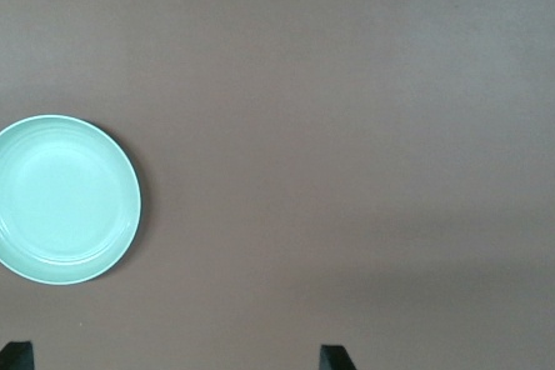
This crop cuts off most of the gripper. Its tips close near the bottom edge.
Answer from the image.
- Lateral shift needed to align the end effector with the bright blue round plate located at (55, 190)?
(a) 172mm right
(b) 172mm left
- (b) 172mm left
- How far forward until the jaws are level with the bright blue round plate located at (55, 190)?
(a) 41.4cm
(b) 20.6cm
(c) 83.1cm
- (a) 41.4cm
